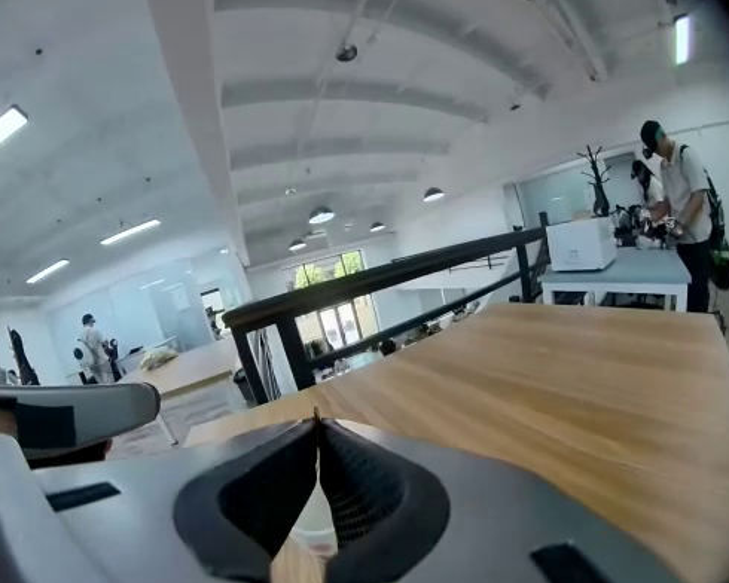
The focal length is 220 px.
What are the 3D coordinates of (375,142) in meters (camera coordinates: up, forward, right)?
(3.179, 4.443, 0.328)

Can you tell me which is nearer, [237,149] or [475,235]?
[237,149]

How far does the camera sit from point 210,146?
119.3 cm

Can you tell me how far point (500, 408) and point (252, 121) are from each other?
4.092 m

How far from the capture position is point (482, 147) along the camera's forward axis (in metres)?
4.479

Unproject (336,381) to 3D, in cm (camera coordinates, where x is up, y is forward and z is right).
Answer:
(-23.9, 56.4, -6.8)

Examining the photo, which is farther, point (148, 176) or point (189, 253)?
point (189, 253)

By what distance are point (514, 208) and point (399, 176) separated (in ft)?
9.721

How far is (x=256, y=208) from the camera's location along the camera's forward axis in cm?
498.1

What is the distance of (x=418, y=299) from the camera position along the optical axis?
297.42 inches

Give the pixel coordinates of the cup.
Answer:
[310,522]

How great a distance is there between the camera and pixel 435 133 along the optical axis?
15.056 ft

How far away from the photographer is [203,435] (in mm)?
370

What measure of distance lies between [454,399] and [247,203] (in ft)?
17.358

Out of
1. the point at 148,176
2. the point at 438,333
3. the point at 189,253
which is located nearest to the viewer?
the point at 438,333

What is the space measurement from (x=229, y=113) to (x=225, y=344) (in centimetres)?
318.6

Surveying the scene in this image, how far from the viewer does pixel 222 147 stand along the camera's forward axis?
127.4cm

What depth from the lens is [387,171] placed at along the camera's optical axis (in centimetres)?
566.2
